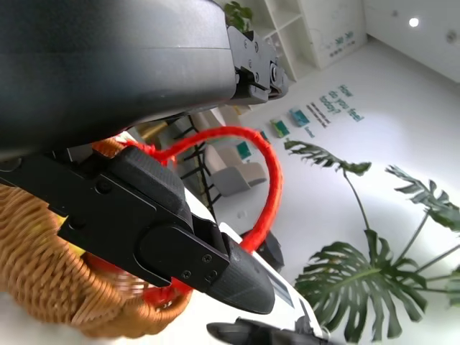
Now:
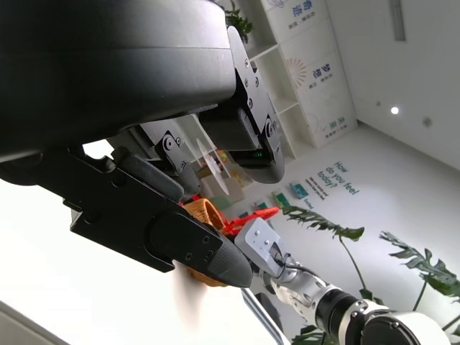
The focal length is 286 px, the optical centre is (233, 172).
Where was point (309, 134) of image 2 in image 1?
[312, 53]
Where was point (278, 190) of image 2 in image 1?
[277, 118]
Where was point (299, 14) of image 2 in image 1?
out of view
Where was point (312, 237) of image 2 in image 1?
[312, 167]
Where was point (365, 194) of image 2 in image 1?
[370, 121]
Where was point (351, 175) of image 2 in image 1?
[356, 99]
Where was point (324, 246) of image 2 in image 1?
[325, 176]
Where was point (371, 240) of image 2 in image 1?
[373, 170]
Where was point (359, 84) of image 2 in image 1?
out of view
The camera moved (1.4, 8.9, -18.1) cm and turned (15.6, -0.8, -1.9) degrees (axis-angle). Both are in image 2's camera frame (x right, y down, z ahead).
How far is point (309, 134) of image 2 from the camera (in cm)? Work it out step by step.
Match in image 1: (312, 53)
Lens distortion: small
Corrected for the turn = (312, 53) rotated by (-15.6, 0.8, 1.9) degrees = (313, 139)
Parallax in y = 139 - 134 = 5 px, too small to triangulate
Depth ≈ 421.6 cm
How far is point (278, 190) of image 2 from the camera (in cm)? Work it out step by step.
Match in image 1: (277, 118)
Lens distortion: small
Corrected for the turn = (277, 118) rotated by (-15.6, 0.8, 1.9) degrees = (281, 198)
Parallax in y = 198 - 190 = 8 px, too small to triangulate
Depth ≈ 399.6 cm
